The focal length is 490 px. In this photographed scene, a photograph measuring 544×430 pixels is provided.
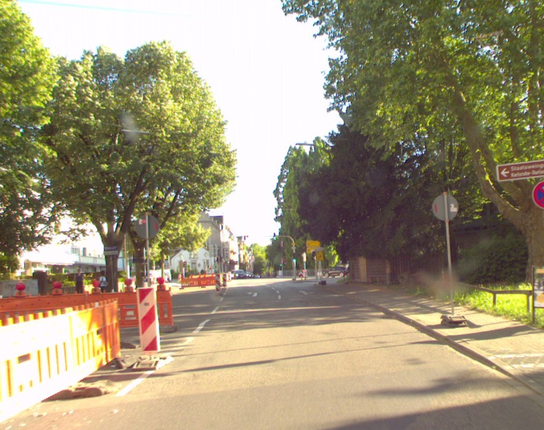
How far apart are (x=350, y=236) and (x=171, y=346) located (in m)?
24.3

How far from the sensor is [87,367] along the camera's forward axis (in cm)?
698

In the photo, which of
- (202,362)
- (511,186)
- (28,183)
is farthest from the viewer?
(28,183)

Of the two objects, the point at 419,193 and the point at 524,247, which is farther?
the point at 419,193

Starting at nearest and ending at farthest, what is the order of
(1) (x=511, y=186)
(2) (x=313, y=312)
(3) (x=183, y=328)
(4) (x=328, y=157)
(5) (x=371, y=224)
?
(3) (x=183, y=328)
(2) (x=313, y=312)
(1) (x=511, y=186)
(5) (x=371, y=224)
(4) (x=328, y=157)

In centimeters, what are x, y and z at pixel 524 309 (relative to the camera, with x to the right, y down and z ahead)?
(594, 217, 1073)

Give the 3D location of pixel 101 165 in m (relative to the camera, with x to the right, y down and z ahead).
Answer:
(-8.94, -2.54, 27.75)

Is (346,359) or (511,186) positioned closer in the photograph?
(346,359)

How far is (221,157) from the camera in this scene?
3238 cm

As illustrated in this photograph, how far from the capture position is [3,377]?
5.07 meters

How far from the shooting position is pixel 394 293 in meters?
20.9

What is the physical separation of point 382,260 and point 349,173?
20.9 feet

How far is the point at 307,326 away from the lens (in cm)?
1181

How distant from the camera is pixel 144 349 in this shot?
9.90 m

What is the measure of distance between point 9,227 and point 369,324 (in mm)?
17757

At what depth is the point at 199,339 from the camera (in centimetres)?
1067

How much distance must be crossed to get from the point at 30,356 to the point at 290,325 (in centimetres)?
762

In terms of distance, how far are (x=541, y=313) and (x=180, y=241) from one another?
44.3 meters

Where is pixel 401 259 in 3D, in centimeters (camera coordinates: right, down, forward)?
(818, 272, 2963)

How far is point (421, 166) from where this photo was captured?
26425mm

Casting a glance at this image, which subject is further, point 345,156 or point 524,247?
point 345,156

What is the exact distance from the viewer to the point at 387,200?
27835 mm

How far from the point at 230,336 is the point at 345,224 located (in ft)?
78.2
